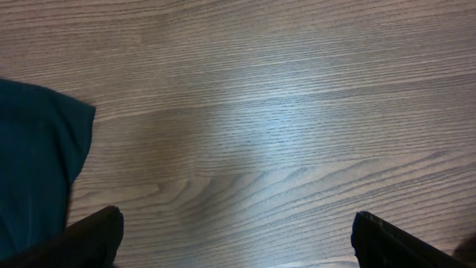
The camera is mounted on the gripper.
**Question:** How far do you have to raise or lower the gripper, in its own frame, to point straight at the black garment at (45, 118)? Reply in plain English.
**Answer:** You'd move 0.04 meters down.

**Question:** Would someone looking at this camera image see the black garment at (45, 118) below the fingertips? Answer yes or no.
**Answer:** No.

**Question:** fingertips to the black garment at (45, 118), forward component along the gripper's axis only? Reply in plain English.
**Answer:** About 0.19 meters along the axis.

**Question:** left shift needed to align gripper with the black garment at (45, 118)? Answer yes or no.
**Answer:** Yes.

